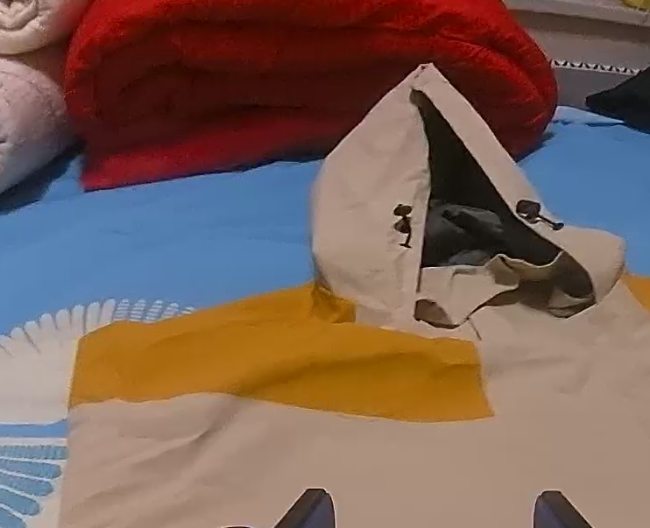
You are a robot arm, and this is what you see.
So how far away from us is the beige-and-mustard hooded jacket at (597,428) in this picture? -> ~14.8 inches.
Does the rolled red blanket at (300,60) sit beyond the 50 inches mark from the camera? Write 1 for yes and 0 for no. -> 0
Is the surface at (134,450) at a shallower depth than the blue fan-patterned bedsheet at (177,218)? Write 1 for yes and 0 for no. -> 1
